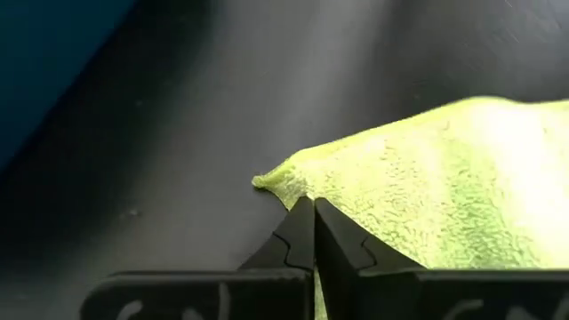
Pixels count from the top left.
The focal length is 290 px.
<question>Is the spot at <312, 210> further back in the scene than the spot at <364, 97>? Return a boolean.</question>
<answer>false</answer>
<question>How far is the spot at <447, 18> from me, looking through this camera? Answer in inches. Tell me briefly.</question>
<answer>The spot at <447, 18> sits about 6.0 inches away.</answer>
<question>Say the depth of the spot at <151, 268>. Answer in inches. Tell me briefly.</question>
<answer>It's 4.0 inches away.</answer>
